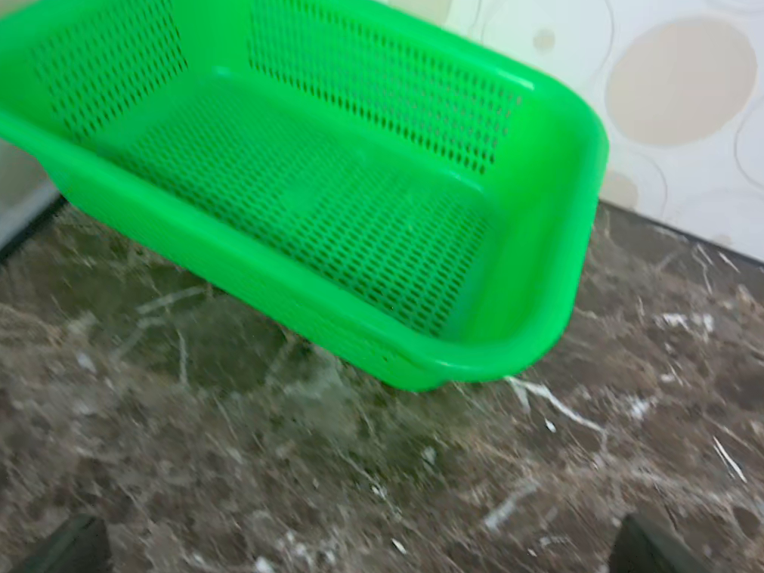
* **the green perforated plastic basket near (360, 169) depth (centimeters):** 42.6
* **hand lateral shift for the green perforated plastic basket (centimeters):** 0.3 to the right
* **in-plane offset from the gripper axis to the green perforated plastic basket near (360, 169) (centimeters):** 0.3 to the right / 4.2 down
